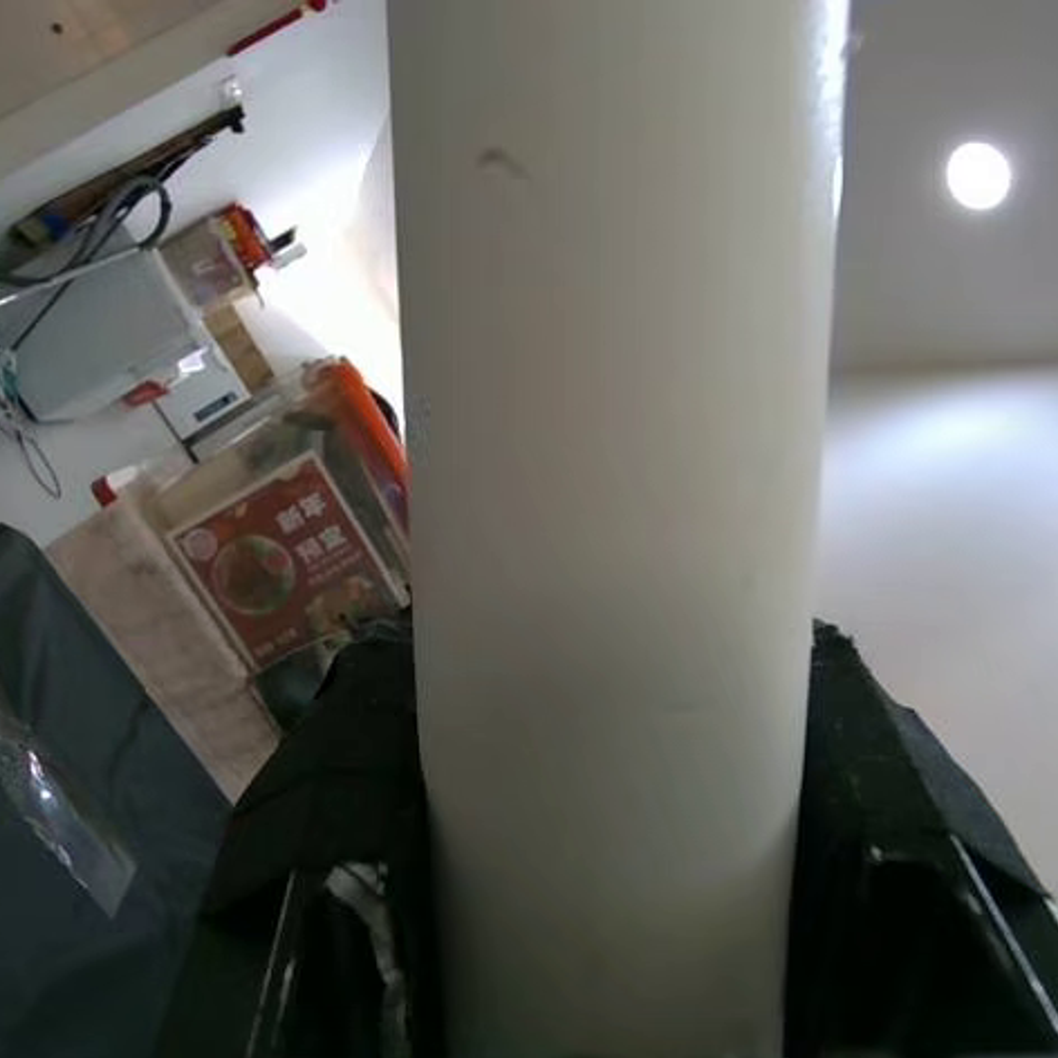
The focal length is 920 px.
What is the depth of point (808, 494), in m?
0.06
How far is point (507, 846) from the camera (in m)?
0.06
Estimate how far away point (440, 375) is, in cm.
6.1
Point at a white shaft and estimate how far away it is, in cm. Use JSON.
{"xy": [619, 169], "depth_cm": 5.5}
